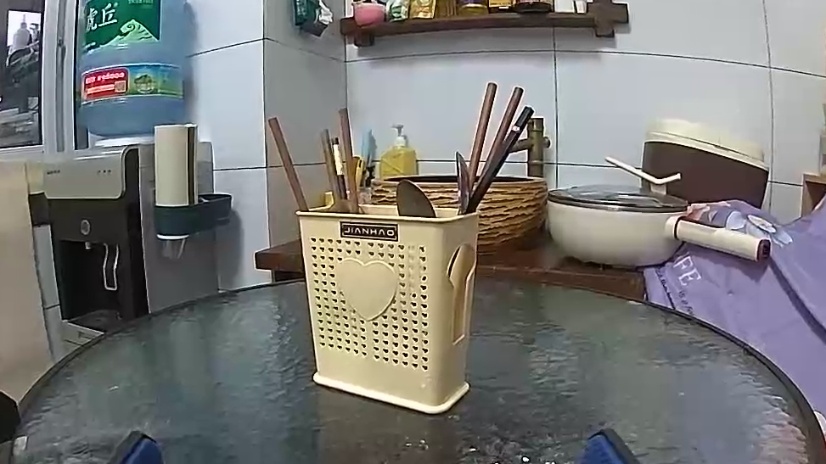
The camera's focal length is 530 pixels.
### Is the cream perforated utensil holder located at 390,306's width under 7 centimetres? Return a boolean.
False

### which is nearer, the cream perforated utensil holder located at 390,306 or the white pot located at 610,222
The cream perforated utensil holder.

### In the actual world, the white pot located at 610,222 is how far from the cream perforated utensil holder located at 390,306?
23.6 inches.

